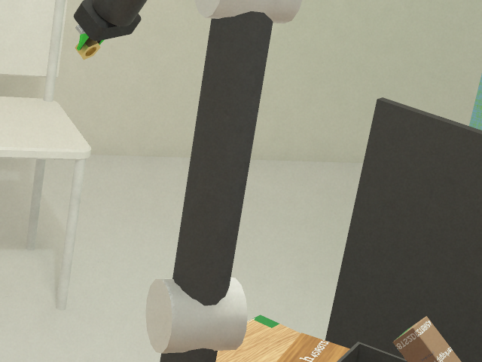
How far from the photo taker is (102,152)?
4.518 meters

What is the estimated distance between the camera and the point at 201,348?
4.749 ft

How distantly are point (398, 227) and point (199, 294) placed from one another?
0.661 metres

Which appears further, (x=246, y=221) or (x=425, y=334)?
(x=246, y=221)

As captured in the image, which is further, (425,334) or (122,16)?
(122,16)

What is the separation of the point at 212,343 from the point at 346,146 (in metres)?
3.498

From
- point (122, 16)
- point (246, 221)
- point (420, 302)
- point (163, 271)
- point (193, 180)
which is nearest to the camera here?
point (193, 180)

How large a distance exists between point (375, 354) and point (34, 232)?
2.127 metres

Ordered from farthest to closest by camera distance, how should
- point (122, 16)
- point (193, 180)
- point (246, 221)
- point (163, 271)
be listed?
point (246, 221) > point (163, 271) > point (122, 16) > point (193, 180)

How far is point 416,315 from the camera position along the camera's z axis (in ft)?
6.629

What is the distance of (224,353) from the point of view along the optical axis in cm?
172.8

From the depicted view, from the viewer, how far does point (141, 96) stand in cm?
448.9

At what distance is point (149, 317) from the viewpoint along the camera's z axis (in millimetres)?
1475

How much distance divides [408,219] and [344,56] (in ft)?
9.178

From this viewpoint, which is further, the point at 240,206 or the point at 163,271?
the point at 163,271

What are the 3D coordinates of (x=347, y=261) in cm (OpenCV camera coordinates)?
(17.9, 13.5, 207.5)

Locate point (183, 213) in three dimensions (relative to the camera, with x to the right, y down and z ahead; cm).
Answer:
(-6.6, 3.8, 142.2)

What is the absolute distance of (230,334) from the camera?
1444 millimetres

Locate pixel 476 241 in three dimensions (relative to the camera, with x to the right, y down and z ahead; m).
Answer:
(0.368, 0.095, 1.935)

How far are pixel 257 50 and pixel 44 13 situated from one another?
2.154 metres

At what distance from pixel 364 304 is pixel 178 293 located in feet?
2.334

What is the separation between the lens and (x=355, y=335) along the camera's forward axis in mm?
2095

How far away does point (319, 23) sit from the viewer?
4643mm
